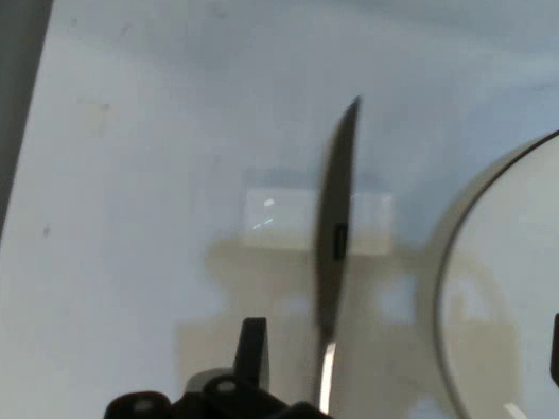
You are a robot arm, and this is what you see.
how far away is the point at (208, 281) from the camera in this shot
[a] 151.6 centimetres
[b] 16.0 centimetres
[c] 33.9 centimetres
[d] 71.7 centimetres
c
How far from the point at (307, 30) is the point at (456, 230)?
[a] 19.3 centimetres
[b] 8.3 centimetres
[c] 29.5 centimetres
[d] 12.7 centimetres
d
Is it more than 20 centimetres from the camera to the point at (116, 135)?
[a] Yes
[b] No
a
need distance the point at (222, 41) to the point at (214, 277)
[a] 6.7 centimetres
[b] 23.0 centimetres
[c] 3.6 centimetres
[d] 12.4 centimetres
d
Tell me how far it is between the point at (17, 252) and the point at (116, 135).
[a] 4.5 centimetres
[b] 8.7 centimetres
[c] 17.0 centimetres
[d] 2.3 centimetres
b
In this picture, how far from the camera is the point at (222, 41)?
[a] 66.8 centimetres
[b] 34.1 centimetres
b
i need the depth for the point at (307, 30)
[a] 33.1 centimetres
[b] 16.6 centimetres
a
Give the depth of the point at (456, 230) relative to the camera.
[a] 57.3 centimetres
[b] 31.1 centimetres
b
